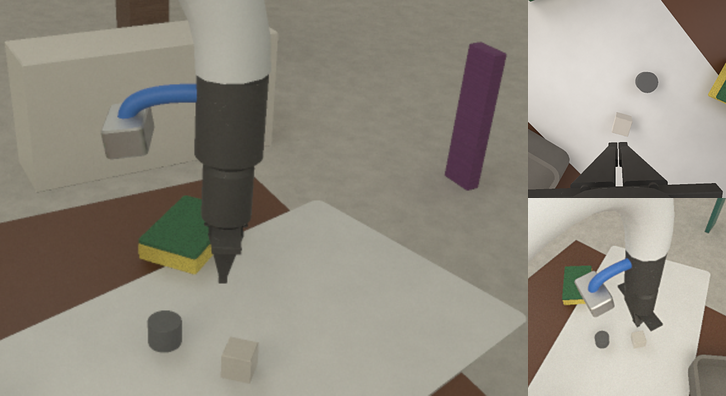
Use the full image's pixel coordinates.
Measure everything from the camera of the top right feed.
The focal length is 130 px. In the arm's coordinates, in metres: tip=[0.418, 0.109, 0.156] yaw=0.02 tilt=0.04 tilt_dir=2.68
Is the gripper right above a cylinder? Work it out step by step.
Cylinder: pixel (647, 82)
Going straight down, the gripper lands at: (619, 111)
Offset right in the image: about 0.044 m
Offset up in the image: about 0.054 m
Image right, in the arm's axes = (cos(yaw), sin(yaw)) = (cos(0.02), sin(0.02)) = (1.000, 0.020)
Image up, in the arm's axes = (-sin(yaw), cos(yaw)) = (-0.020, 1.000)
Move = offset right * image right + offset up * image up = 0.044 * (1.000, 0.020) + 0.054 * (-0.020, 1.000) = (0.043, 0.055) m
Target = tip + move = (0.418, 0.109) + (0.043, 0.055) = (0.461, 0.164) m
Length of the move = sqrt(0.043^2 + 0.055^2) = 0.070 m
Lined up (within 0.02 m)? 0.070 >= 0.02, so no
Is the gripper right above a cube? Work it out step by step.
Cube: pixel (621, 124)
Going straight down, the gripper lands at: (619, 111)
Offset right in the image: about 0.004 m
Offset up in the image: about -0.013 m
Image right, in the arm's axes = (cos(yaw), sin(yaw)) = (cos(0.02), sin(0.02)) = (1.000, 0.020)
Image up, in the arm's axes = (-sin(yaw), cos(yaw)) = (-0.020, 1.000)
Move = offset right * image right + offset up * image up = 0.004 * (1.000, 0.020) + (-0.013) * (-0.020, 1.000) = (0.004, -0.013) m
Target = tip + move = (0.418, 0.109) + (0.004, -0.013) = (0.422, 0.096) m
Length of the move = sqrt(0.004^2 + (-0.013)^2) = 0.014 m
Lined up (within 0.02 m)? 0.014 < 0.02, so yes
